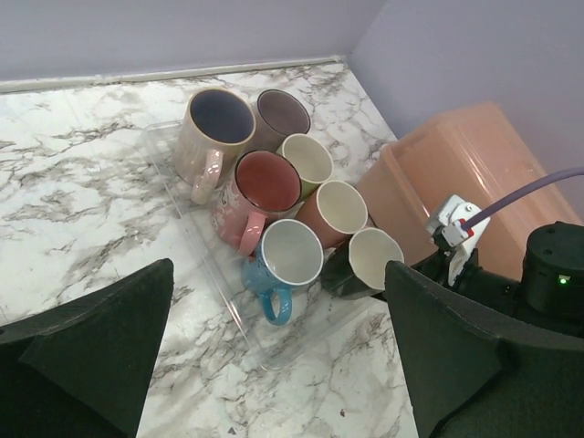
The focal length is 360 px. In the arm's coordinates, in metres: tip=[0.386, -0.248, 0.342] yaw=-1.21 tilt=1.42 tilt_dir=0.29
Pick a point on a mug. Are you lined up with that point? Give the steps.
Mug: at (285, 264)
Going straight down, the gripper lands at: (161, 371)
Error right in the picture ≈ 0.113 m
Error up in the picture ≈ 0.122 m
Picture right, in the arm's axes = (cos(yaw), sin(yaw)) = (cos(-1.21), sin(-1.21)) = (0.353, -0.936)
Picture up, in the arm's axes = (-sin(yaw), cos(yaw)) = (0.936, 0.353)
Move = error right × picture right + error up × picture up = 0.113 × (0.353, -0.936) + 0.122 × (0.936, 0.353) = (0.154, -0.063) m
Target = tip + move = (0.386, -0.248) + (0.154, -0.063) = (0.540, -0.311) m
Length of the move = √(0.154² + (-0.063)²) = 0.166 m
Lined up (within 0.02 m)? 0.166 ≥ 0.02, so no
